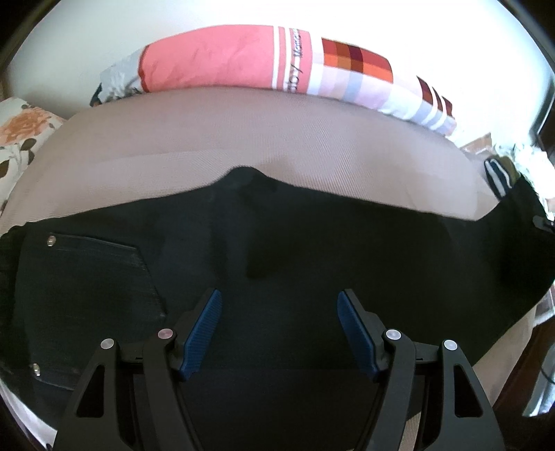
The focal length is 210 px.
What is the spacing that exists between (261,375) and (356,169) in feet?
0.834

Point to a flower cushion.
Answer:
[21,139]

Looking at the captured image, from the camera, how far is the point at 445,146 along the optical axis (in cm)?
43.2

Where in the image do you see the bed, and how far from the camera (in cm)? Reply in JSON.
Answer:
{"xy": [278, 139], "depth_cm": 26.7}

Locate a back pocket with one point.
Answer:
[87, 278]

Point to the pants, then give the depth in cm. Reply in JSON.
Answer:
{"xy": [312, 250], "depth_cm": 17.2}

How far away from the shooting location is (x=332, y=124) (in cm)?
32.4

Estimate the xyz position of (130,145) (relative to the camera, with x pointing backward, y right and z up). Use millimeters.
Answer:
(-227, -207, 126)

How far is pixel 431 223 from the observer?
0.717 ft

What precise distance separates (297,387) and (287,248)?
0.344 ft

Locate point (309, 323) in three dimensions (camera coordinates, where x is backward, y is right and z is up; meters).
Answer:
(-0.139, 0.022, -0.062)

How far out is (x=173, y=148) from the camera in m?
0.229

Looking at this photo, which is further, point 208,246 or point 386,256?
point 386,256

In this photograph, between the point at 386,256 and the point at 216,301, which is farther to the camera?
the point at 386,256

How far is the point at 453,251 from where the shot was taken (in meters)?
0.202

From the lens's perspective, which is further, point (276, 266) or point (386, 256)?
point (386, 256)

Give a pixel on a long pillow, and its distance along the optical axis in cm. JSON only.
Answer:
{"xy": [243, 66], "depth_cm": 32.2}

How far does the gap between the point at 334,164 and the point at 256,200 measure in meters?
0.128

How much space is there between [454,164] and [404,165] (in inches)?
10.08

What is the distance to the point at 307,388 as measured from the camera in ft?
0.366

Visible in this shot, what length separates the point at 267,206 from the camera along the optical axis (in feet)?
0.611

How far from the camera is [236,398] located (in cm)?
10.3
